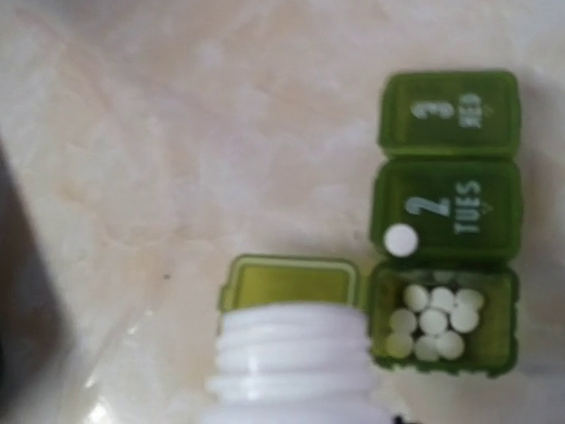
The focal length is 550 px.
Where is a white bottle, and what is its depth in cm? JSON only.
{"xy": [292, 361], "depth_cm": 7.9}
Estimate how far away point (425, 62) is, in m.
0.196
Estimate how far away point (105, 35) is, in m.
0.266
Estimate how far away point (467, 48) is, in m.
0.193
